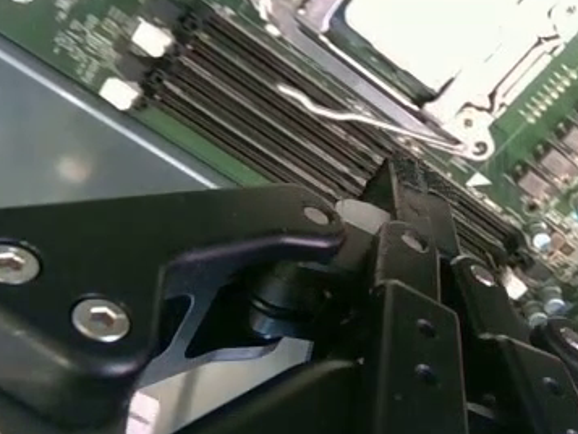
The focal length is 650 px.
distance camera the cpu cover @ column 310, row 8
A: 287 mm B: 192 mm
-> B: 192 mm
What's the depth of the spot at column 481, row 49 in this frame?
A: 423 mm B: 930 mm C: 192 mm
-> C: 192 mm
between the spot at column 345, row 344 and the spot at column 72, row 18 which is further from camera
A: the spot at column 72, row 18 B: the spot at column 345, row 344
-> A: the spot at column 72, row 18
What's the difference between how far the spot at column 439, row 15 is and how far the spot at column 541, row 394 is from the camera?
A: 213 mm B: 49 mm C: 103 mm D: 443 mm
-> C: 103 mm
